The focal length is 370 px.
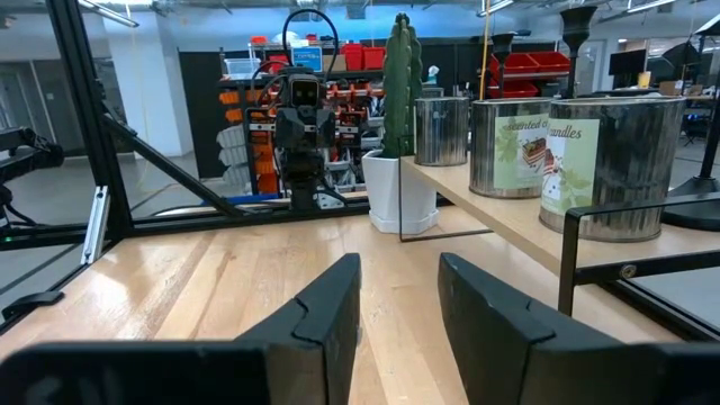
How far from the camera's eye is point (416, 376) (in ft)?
1.113

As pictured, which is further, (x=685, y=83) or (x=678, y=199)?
(x=685, y=83)

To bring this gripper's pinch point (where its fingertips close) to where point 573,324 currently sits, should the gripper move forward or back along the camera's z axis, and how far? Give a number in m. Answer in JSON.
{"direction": "back", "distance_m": 0.046}

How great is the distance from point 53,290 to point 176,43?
16.162 feet

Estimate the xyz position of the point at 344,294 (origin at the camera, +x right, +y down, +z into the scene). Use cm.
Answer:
(-0.4, 1.9, 7.7)

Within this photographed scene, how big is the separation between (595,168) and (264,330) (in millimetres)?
244

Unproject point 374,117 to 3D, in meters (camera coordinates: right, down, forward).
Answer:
(0.076, -0.545, 2.292)

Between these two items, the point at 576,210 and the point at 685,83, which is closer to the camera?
the point at 576,210

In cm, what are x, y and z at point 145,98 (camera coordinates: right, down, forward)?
(-277.2, -135.8, 463.8)

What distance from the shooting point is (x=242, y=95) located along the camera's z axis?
8.547ft

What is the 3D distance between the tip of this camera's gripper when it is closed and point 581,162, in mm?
190

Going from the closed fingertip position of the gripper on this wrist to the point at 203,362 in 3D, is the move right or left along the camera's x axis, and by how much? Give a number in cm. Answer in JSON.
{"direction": "left", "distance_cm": 2.6}

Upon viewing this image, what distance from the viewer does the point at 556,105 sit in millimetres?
253

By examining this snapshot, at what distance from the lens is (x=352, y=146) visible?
240.9cm

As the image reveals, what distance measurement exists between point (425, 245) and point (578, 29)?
0.366m

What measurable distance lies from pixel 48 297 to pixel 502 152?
23.67 inches

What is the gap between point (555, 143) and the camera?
0.253 metres

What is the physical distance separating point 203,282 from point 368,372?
30.0 centimetres

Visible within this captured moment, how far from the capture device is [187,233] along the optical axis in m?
0.716

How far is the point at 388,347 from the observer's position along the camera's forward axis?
37.6 cm

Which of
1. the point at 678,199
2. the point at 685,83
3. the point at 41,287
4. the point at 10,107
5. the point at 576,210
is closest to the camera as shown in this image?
the point at 576,210

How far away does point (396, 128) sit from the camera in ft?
2.053

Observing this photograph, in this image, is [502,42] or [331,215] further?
[331,215]

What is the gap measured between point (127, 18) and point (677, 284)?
5.646m

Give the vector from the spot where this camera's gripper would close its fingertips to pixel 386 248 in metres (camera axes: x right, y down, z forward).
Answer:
(0.030, 0.054, 0.496)

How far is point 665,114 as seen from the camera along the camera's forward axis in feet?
0.734

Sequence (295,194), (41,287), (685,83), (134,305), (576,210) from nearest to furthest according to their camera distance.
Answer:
(576,210) → (134,305) → (41,287) → (295,194) → (685,83)
